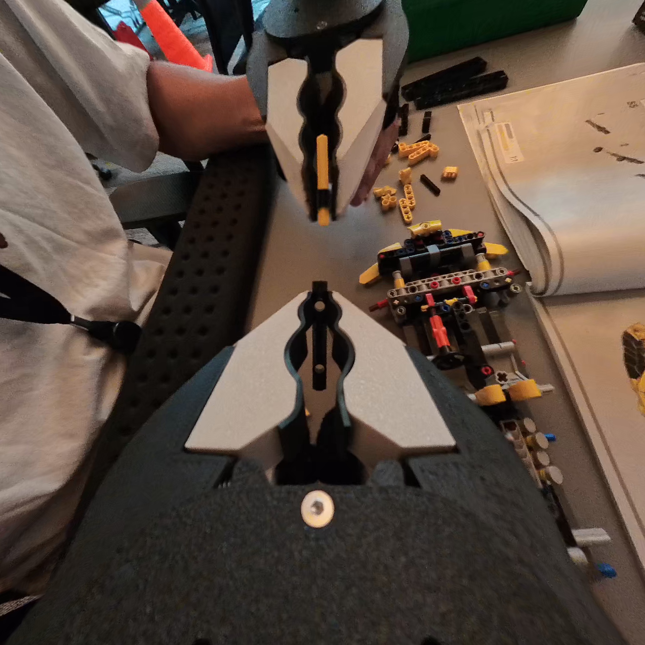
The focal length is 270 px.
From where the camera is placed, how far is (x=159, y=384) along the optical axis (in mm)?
228

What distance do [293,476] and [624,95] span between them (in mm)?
483

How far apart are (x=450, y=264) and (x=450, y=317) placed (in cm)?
5.7

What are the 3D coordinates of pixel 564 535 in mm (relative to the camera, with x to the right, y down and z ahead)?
(124, 110, 139)

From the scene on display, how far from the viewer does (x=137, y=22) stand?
283.0 centimetres

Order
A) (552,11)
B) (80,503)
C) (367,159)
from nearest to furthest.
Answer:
1. (367,159)
2. (80,503)
3. (552,11)

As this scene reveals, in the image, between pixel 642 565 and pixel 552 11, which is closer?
pixel 642 565

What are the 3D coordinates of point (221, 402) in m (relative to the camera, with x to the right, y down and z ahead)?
(-0.028, 0.022, 0.075)

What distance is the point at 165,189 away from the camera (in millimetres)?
412

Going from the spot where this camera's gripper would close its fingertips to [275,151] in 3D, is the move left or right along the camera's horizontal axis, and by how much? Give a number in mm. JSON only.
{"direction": "left", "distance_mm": 24}

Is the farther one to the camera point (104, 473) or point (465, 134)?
point (465, 134)

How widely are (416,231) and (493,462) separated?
0.658ft

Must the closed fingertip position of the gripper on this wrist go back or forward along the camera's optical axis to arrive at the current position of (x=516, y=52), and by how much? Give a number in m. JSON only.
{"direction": "forward", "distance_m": 0.193}

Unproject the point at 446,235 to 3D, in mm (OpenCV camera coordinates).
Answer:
(104, -72, 227)

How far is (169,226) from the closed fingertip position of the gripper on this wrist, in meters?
0.410

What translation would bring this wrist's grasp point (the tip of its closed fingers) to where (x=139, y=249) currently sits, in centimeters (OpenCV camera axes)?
(-25.5, -8.8, 22.7)

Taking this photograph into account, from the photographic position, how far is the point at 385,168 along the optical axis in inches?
12.24

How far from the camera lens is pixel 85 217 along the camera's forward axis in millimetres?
264

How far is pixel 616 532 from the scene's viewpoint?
5.91 inches

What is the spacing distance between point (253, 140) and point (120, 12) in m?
4.270

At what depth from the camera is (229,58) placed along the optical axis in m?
1.031

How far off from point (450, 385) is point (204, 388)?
72 mm

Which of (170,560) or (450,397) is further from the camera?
(450,397)

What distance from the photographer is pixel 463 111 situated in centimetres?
31.9

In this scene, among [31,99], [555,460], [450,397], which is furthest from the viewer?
[31,99]

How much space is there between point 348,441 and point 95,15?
0.698 m

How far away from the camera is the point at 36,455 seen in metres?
0.197
